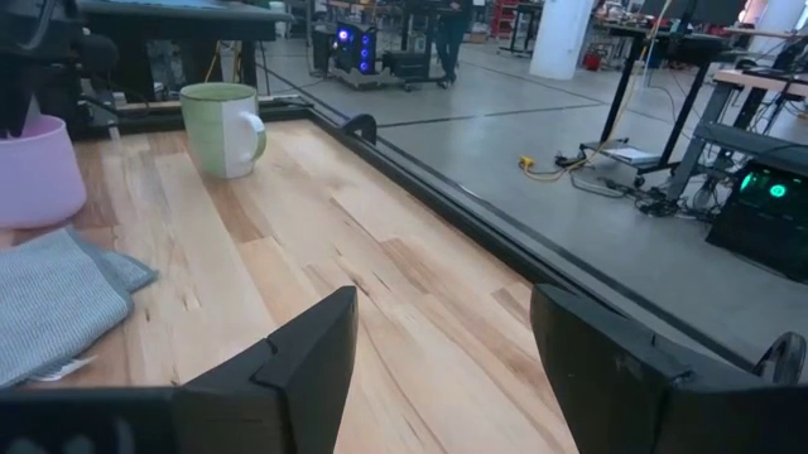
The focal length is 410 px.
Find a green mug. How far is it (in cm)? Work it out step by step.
Pixel: (225, 128)
Edge pixels: (215, 83), (236, 177)
Apparent span = √((236 − 215)² + (177 − 83)²) = 96 px
True span ≈ 11.8 cm
Distance from the camera = focal length × true span ÷ apparent span = 410 × 11.8 ÷ 96 = 50.4 cm
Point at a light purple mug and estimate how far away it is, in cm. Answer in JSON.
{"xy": [43, 191], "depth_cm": 38.7}
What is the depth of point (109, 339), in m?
0.29
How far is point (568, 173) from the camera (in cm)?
307.1
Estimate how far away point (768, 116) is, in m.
2.66
